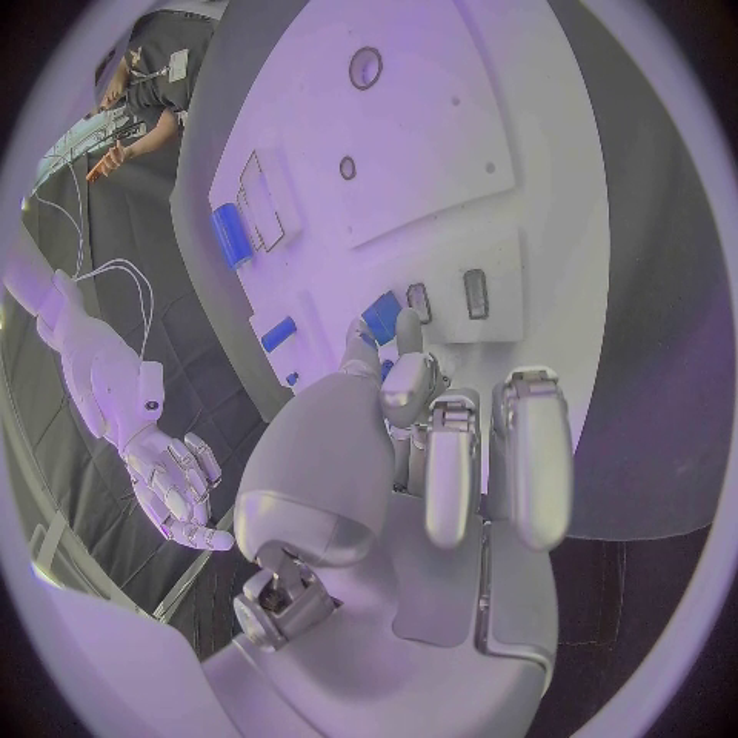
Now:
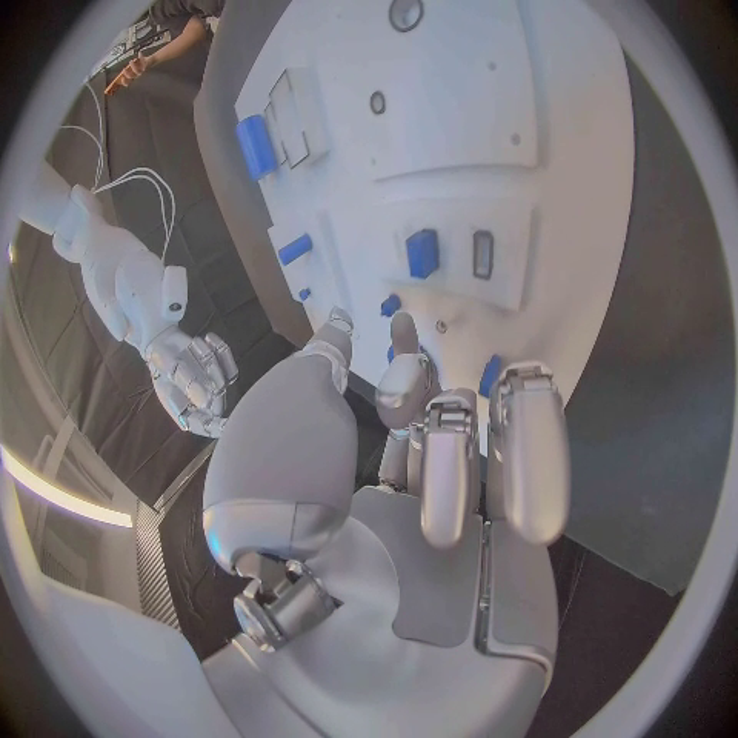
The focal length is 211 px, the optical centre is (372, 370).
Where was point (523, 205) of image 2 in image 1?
[508, 231]
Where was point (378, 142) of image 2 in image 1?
[353, 206]
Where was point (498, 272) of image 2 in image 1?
[495, 307]
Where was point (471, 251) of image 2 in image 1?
[463, 294]
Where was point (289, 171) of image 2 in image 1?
[266, 255]
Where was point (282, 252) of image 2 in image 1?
[265, 339]
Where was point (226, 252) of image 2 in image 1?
[210, 347]
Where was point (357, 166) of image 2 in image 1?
[333, 237]
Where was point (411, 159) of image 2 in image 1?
[388, 216]
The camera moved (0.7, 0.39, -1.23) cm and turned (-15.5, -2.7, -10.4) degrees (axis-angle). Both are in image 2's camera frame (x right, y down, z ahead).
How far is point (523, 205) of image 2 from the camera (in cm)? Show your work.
Match in image 1: (508, 231)
Lens distortion: too large to triangulate
Estimated depth ~ 7.7 cm
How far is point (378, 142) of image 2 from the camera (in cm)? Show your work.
Match in image 1: (353, 206)
Lens distortion: too large to triangulate
Estimated depth ~ 10.7 cm
